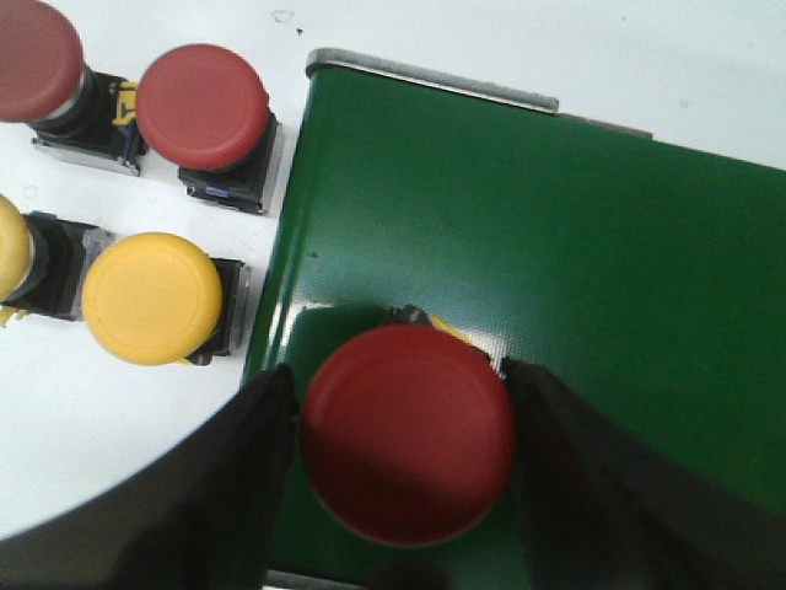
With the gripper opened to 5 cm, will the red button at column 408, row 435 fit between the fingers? yes
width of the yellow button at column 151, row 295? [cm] Maybe 3.7 cm.
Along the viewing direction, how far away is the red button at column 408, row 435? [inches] The camera is 4.2 in from the red button at column 408, row 435.
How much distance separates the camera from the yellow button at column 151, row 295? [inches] I'd estimate 6.8 in.
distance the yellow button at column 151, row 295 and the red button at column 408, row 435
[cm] I get 9.9 cm.
